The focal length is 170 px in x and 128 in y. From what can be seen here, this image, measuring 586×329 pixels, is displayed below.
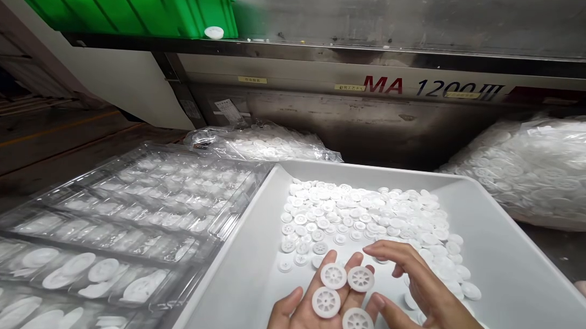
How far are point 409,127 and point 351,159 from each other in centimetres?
23.4

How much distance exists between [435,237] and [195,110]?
0.750 metres

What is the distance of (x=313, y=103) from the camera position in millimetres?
463

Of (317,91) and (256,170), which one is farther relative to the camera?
(317,91)

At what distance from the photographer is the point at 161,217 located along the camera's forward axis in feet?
1.060

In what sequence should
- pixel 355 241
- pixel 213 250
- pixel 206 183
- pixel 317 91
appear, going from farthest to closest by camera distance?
pixel 317 91 → pixel 206 183 → pixel 355 241 → pixel 213 250

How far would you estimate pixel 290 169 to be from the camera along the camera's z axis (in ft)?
1.502

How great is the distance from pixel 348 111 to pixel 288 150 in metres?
0.222

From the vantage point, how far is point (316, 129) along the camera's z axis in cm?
55.0

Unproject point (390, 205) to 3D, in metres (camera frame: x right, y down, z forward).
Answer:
(0.236, 0.132, 0.399)

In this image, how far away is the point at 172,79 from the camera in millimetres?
494

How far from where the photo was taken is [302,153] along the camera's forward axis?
0.437 m

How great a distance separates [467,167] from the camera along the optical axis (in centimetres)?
37.7

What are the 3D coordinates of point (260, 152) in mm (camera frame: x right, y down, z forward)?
(-75, -39, 424)

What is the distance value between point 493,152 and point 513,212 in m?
0.179

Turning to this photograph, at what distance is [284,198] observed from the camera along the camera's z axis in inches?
16.79

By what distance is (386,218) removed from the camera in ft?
1.202

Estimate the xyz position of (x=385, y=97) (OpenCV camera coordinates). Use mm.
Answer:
(236, -229, 407)

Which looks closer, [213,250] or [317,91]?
[213,250]

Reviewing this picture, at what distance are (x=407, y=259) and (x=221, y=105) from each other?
59.6cm

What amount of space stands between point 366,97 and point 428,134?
25.1cm

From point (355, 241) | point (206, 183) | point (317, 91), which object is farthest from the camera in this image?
point (317, 91)

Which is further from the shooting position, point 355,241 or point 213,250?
point 355,241
